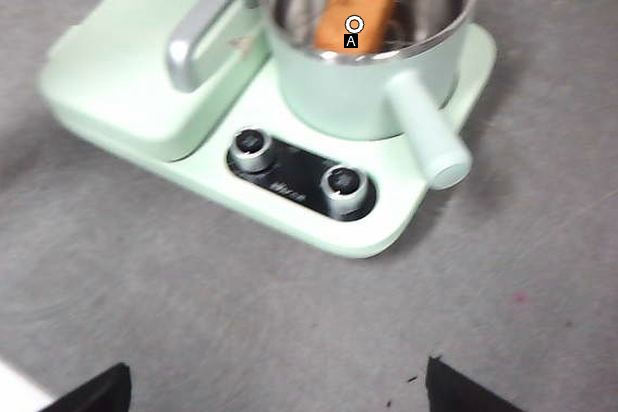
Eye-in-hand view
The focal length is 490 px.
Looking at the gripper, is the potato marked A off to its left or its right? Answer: right
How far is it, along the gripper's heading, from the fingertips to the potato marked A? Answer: 29 cm
